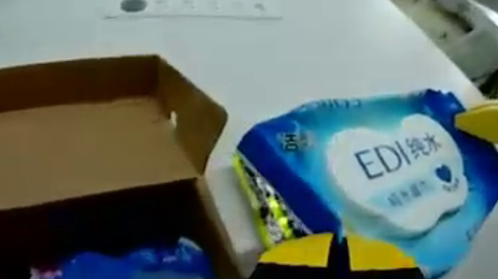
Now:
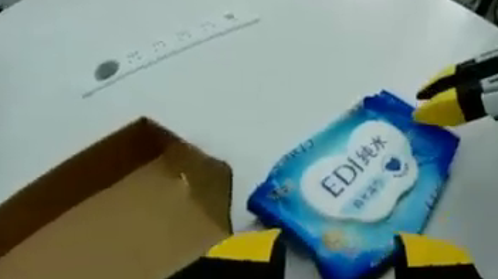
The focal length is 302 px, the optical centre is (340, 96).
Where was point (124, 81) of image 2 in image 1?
[146, 20]
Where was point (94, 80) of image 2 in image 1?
[119, 8]
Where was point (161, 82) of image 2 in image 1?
[177, 36]
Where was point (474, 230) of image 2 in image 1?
hidden
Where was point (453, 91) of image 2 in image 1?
moved
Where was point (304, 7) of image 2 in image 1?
[326, 25]
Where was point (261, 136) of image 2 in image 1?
[250, 118]
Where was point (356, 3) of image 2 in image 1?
[374, 40]
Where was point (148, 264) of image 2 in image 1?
[113, 172]
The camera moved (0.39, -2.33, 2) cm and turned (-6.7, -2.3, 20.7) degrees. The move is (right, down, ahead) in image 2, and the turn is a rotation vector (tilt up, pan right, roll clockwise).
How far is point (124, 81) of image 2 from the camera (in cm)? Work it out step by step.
In image 1: (146, 20)
Lens distortion: too large to triangulate
Depth ≈ 31.4 cm
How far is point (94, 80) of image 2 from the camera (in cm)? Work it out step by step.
In image 1: (119, 8)
Lens distortion: too large to triangulate
Depth ≈ 30.5 cm
